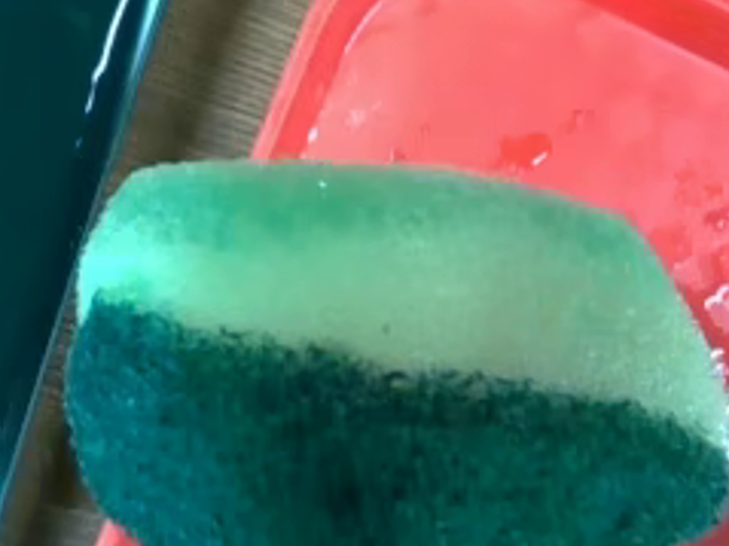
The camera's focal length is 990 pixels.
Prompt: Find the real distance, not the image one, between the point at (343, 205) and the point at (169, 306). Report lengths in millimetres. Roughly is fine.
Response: 16 mm

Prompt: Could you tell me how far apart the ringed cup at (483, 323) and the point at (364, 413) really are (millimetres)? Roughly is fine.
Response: not in view

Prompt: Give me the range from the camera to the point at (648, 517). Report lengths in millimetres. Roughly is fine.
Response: 77 mm

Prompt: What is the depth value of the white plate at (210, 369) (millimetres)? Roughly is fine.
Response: can't see any white plate

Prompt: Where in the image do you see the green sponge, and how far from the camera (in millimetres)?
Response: (395, 407), 69 mm

